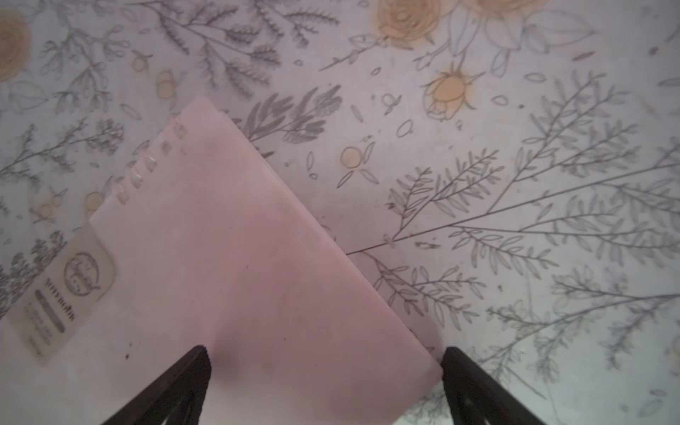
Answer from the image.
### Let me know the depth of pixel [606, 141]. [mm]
~89 mm

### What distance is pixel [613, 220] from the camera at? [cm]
~8.8 cm

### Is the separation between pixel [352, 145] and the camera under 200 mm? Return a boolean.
True

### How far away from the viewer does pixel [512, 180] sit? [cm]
~9.3 cm

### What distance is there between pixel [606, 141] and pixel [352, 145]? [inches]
~3.7 in

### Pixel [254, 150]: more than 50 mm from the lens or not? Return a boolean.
True

